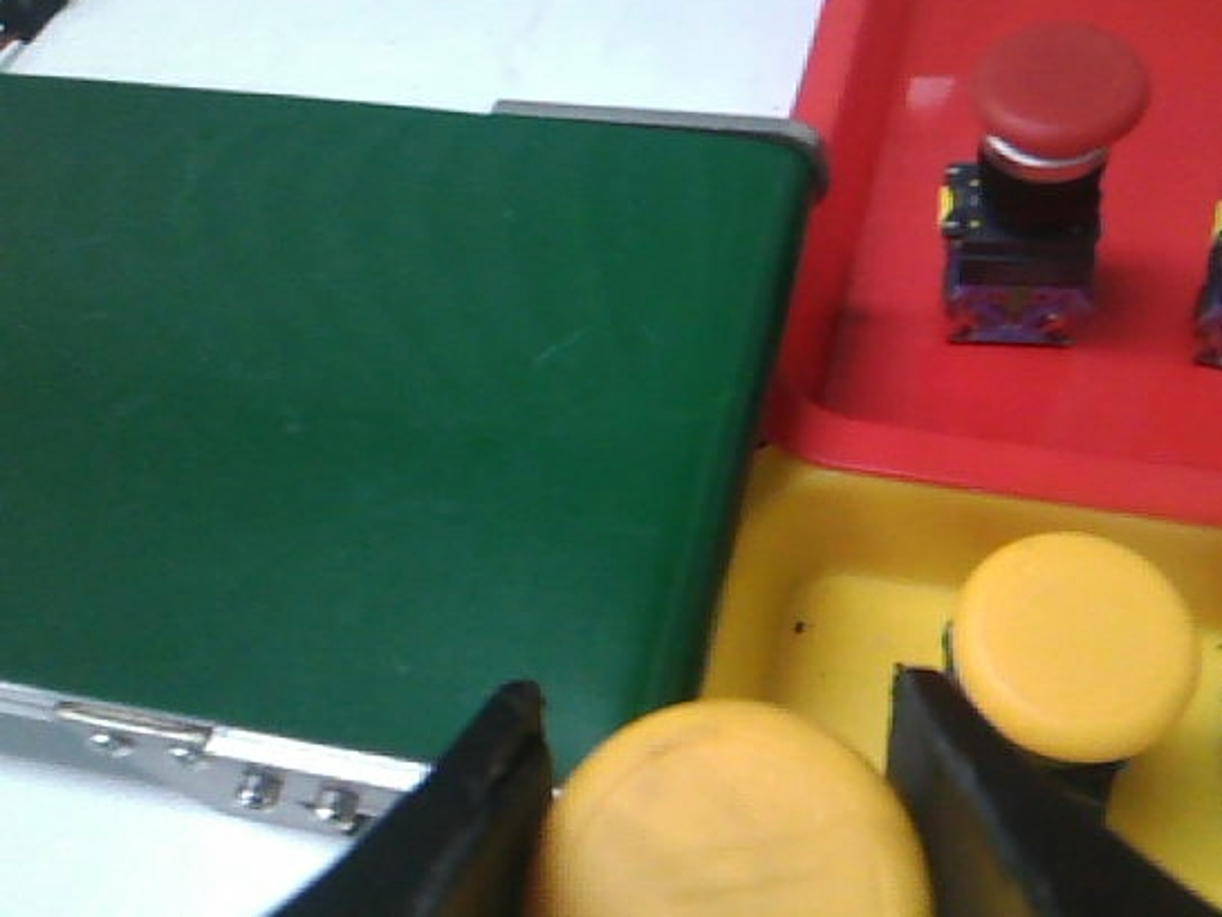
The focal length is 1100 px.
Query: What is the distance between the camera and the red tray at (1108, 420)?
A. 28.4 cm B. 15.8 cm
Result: A.
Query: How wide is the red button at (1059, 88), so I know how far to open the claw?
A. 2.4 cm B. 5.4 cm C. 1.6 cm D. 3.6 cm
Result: D.
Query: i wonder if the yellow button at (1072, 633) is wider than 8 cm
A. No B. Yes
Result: A.
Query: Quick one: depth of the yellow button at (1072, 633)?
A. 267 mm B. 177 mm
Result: B.
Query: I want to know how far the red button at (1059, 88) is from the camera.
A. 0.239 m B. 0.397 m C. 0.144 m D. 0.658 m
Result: A.
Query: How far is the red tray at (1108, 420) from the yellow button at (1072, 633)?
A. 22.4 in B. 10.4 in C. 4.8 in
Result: C.
